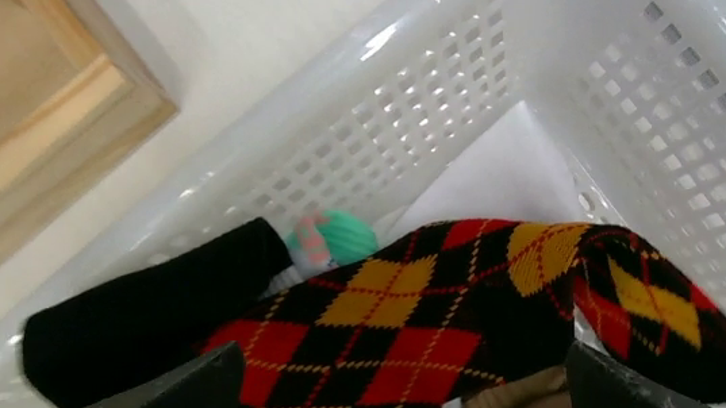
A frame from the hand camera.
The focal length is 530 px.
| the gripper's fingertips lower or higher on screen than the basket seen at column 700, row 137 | lower |
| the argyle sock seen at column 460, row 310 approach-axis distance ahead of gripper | 54 mm |
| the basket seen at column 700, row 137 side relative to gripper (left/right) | right |
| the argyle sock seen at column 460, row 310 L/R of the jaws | right |
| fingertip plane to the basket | 95 mm |
